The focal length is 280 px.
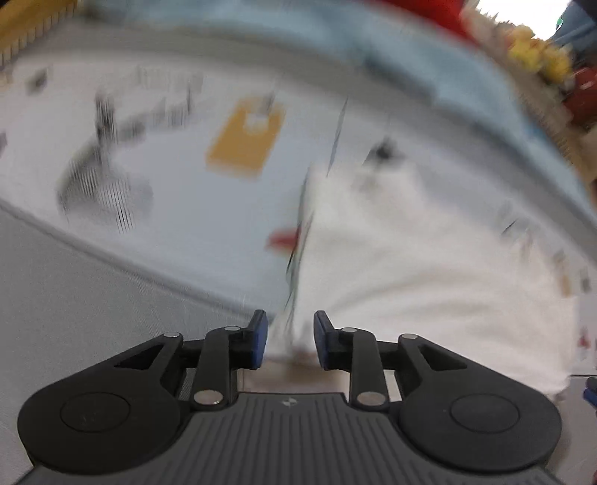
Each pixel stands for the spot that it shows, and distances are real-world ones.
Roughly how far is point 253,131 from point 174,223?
14.8 centimetres

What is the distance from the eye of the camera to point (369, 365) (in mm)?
78

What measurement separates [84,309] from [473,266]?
420 millimetres

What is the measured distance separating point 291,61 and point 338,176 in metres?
0.277

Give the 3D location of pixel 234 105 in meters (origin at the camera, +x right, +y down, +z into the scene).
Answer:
(-0.075, -0.190, 0.321)

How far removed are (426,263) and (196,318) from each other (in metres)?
0.237

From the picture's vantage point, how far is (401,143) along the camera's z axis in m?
0.365

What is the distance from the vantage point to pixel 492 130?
436 millimetres

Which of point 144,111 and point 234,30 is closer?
point 144,111

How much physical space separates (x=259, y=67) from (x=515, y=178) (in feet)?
1.815

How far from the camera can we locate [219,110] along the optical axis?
312mm

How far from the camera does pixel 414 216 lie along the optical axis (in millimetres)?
305

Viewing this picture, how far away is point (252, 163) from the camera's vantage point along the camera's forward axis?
0.284 m

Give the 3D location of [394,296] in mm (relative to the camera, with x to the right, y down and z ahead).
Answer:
(98, 44, 252)

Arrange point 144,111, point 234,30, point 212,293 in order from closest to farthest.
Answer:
point 212,293, point 144,111, point 234,30

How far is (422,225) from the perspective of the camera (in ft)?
0.990

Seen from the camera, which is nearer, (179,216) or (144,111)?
(179,216)

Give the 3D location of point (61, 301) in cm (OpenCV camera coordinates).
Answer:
(-20.4, 4.5, 17.9)

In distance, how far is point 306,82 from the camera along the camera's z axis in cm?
38.4

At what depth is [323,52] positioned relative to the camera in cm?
43.3

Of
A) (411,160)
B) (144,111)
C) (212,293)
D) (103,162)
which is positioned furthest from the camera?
(411,160)

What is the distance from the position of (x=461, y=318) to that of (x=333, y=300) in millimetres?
155

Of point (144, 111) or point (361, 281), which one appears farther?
point (144, 111)
